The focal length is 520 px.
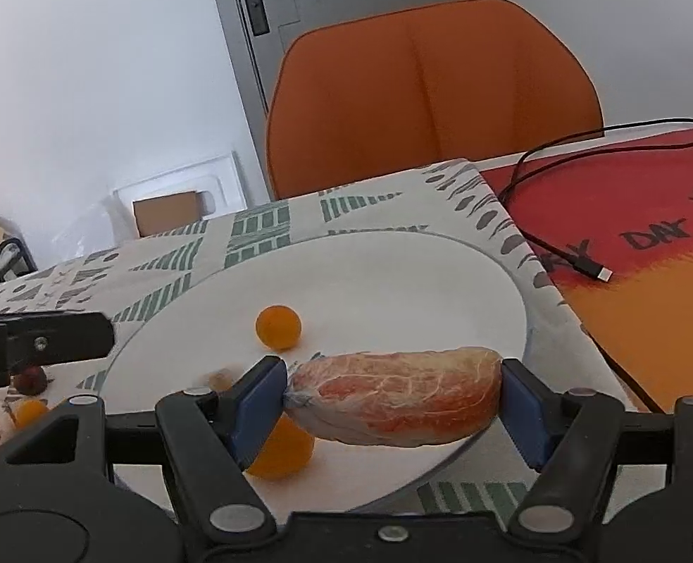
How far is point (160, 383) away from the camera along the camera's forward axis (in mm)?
256

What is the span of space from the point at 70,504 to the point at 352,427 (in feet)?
0.231

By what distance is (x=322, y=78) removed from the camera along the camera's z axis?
0.690 meters

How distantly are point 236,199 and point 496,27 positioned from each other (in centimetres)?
117.7

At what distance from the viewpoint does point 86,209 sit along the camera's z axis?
5.590 ft

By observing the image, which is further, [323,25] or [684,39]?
[323,25]

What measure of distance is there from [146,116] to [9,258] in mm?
742

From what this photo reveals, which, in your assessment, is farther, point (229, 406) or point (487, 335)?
point (487, 335)

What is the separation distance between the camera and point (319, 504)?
0.179 meters

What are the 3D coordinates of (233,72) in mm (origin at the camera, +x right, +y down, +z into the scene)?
(-367, -648, 1544)

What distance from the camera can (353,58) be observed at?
0.702 meters

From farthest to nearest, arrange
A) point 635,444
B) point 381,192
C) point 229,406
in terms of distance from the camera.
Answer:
point 381,192 > point 229,406 > point 635,444

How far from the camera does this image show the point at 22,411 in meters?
0.267

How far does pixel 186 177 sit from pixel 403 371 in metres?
1.675

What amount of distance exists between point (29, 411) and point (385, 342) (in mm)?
214

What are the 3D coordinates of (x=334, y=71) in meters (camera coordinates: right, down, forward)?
(-0.020, -0.291, 0.694)

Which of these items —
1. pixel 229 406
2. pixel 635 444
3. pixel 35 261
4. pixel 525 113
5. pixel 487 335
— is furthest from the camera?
pixel 35 261

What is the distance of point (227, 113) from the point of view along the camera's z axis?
62.99 inches

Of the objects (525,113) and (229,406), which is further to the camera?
(525,113)

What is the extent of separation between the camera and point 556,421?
0.297 ft

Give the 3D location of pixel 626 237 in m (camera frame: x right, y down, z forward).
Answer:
(0.186, -0.027, 0.315)

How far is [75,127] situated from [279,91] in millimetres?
1249

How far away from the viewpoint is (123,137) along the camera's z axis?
1.605 metres
